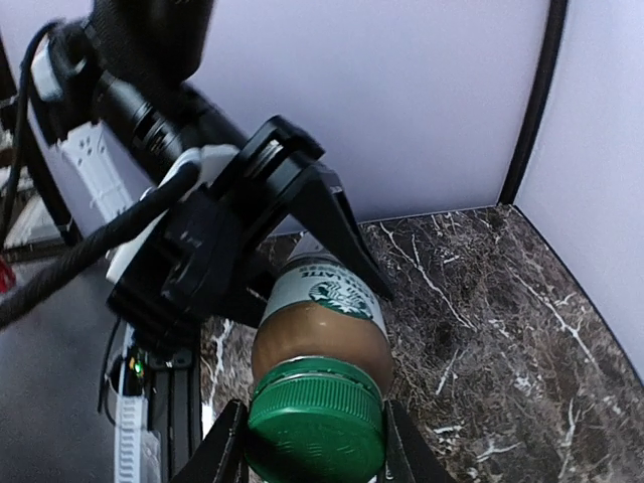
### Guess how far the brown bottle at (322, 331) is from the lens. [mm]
106 millimeters

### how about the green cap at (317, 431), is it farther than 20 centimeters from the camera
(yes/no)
no

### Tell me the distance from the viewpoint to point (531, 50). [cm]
53.0 centimeters

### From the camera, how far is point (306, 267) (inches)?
5.7 inches

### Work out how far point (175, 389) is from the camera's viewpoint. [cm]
43.1 centimeters

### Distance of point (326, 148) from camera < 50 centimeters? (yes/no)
no

